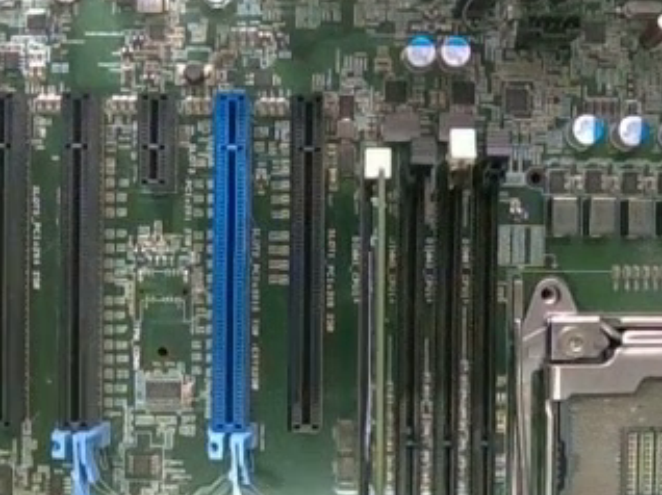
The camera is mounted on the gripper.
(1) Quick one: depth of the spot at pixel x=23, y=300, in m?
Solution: 0.225 m.
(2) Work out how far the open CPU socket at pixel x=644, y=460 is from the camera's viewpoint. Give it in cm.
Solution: 22.3 cm.
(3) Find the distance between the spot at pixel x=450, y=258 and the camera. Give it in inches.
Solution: 8.8 in.
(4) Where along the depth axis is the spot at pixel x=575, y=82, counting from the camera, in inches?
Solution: 8.9 in.
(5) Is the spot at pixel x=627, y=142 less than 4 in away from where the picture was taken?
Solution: No.
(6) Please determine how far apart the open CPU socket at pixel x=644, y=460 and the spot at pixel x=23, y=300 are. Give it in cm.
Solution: 17.6 cm.
